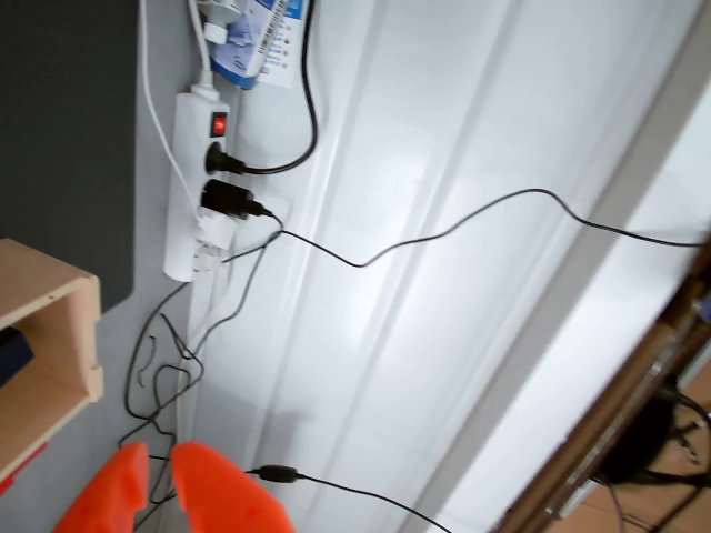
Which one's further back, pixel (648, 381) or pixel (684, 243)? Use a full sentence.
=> When pixel (648, 381) and pixel (684, 243) are compared by camera distance, the farther is pixel (648, 381).
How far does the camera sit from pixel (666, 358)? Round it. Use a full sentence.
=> The depth at pixel (666, 358) is 45 centimeters.
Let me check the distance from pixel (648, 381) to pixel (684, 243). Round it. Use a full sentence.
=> Between pixel (648, 381) and pixel (684, 243), the distance is 18 centimeters.
